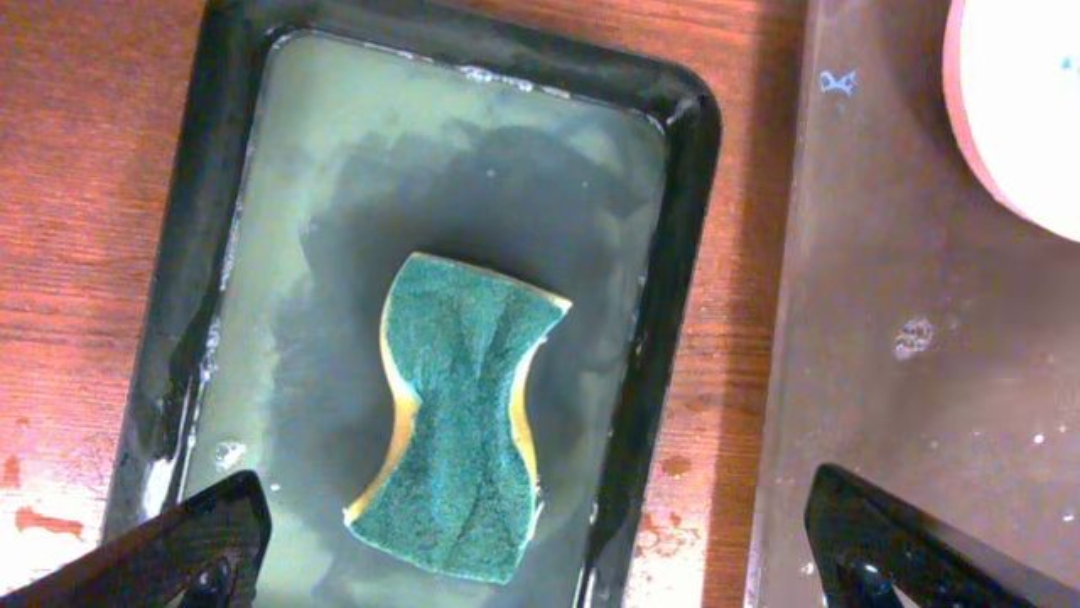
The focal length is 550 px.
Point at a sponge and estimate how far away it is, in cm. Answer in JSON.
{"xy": [444, 509], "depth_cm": 20.6}
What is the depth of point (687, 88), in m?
0.217
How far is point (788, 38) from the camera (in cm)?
25.4
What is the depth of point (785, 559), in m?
0.257
